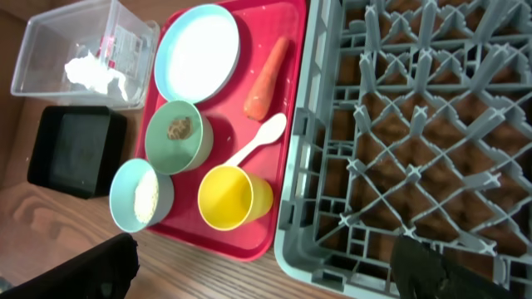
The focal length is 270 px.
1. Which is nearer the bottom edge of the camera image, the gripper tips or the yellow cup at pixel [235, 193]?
The gripper tips are nearer the bottom of the camera image than the yellow cup at pixel [235, 193].
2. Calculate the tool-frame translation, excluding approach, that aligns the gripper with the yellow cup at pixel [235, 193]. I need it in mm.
Go 40 millimeters left and 138 millimeters down.
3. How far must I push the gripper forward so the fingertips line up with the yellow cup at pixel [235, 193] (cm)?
23.8 centimeters ahead.
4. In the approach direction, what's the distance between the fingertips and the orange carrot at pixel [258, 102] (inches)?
11.7 inches more.
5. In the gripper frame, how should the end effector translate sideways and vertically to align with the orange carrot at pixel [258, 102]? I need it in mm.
Shift 9 millimeters left and 26 millimeters down.
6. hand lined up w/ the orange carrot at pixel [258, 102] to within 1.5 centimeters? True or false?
False.
